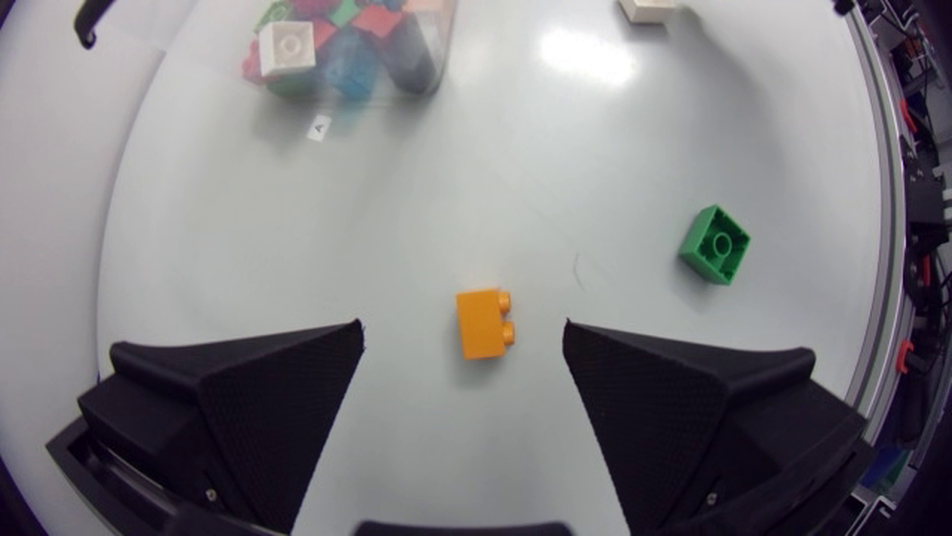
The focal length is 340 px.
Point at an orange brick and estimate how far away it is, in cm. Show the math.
Pixel: (487, 323)
Opposite edges: (481, 289), (489, 357)
Span in the image = √((489 − 481)² + (357 − 289)²) = 68 px
Physical span ≈ 3.2 cm
Distance = focal length × physical span / span in the image = 340 × 3.2 / 68 = 16.0 cm
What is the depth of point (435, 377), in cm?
18.5
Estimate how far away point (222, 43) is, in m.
0.140
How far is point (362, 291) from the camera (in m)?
0.196
